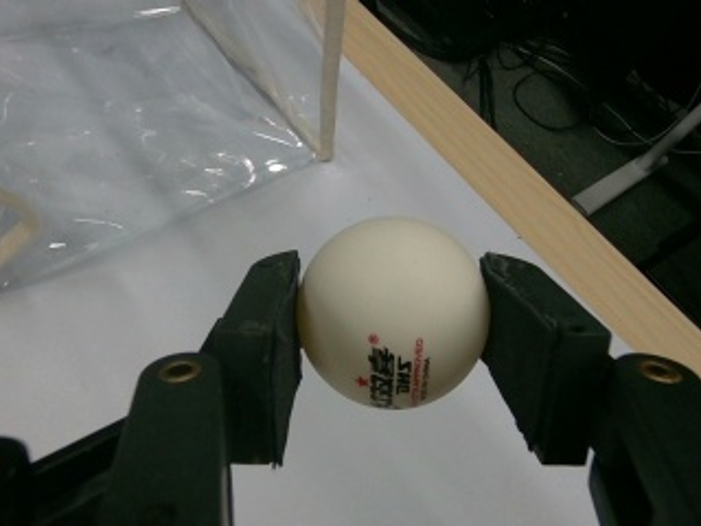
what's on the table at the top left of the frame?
clear plastic see-through container
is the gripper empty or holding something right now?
It's holding something, gripped between its two fingers.
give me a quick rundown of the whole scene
A black two-finger gripper is holding a white ping-pong ball with red and black print over a white tabletop with a light wood edge. A clear plastic container sits at the upper left. Past the table edge at the upper right there's a dark floor with loose cables and a grey metal leg or bar.
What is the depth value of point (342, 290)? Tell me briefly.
8.4cm or so.
